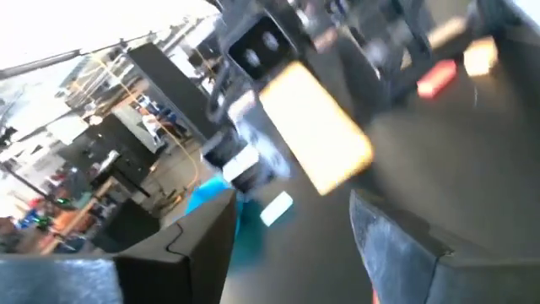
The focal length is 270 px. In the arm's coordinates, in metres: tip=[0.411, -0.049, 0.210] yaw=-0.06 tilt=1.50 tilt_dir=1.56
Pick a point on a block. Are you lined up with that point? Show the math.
Block: pixel (316, 127)
Spot straight below the gripper: below the image
Error right in the image ~ 0.021 m
Error up in the image ~ 0.030 m
Image right, in the arm's axes = (cos(yaw), sin(yaw)) = (cos(-0.06), sin(-0.06)) = (0.998, -0.060)
Image up, in the arm's axes = (-sin(yaw), cos(yaw)) = (0.060, 0.998)
Move = error right * image right + error up * image up = 0.021 * (0.998, -0.060) + 0.030 * (0.060, 0.998) = (0.023, 0.029) m
Goal = tip + move = (0.411, -0.049) + (0.023, 0.029) = (0.434, -0.020) m
Distance to move = sqrt(0.023**2 + 0.029**2) = 0.037 m
Lined up (within 0.02 m)? 0.037 >= 0.02, so no
